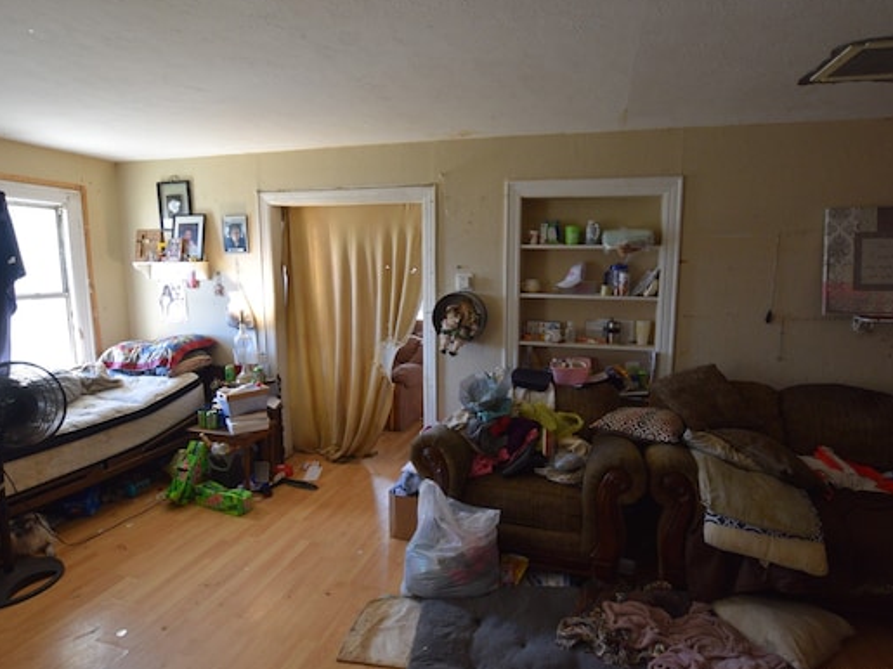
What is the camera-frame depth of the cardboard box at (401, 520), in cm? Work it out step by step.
Edge pixels: (403, 495), (402, 541)
Actual span across the line of sight ≈ 25.1 cm
Apparent span = √((403 − 402)² + (541 − 495)²) = 46 px
Focal length ≈ 490 px
Depth = focal length × actual span ÷ apparent span = 490 × 25.1 ÷ 46 = 267.4 cm
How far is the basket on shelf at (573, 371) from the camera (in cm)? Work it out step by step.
Edge pixels: (549, 369), (592, 369)
Actual span across the line of sight ≈ 25.0 cm
Apparent span = 592 − 549 = 43 px
Depth = focal length × actual span ÷ apparent span = 490 × 25.0 ÷ 43 = 284.9 cm
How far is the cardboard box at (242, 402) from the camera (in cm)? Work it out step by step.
Edge pixels: (215, 403), (270, 394)
Actual span across the line of sight ≈ 36.2 cm
Apparent span = √((270 − 215)² + (403 − 394)²) = 56 px
Depth = focal length × actual span ÷ apparent span = 490 × 36.2 ÷ 56 = 316.8 cm
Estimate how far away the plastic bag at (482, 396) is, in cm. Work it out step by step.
Edge pixels: (458, 396), (512, 396)
Actual span across the line of sight ≈ 29.8 cm
Apparent span = 512 − 458 = 54 px
Depth = focal length × actual span ÷ apparent span = 490 × 29.8 ÷ 54 = 270.4 cm
